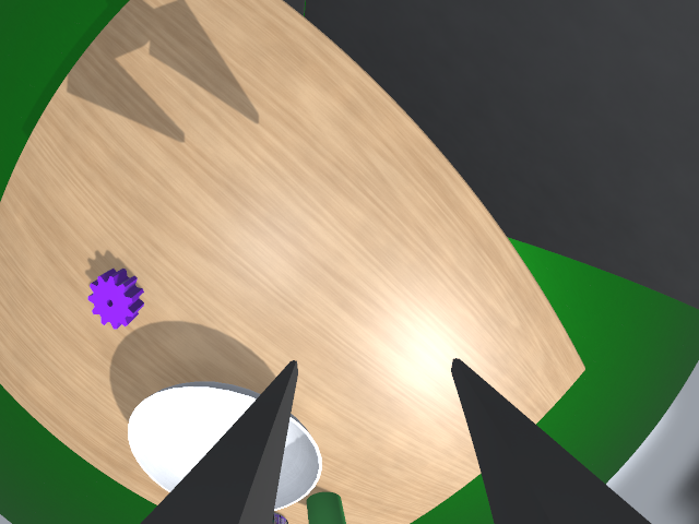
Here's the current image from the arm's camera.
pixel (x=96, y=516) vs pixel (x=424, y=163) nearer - pixel (x=424, y=163)
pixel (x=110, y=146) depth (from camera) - 20.3 cm
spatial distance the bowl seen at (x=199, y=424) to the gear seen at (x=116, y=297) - 15.6 cm
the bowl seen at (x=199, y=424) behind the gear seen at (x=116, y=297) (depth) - 6.3 cm
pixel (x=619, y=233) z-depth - 34.9 cm
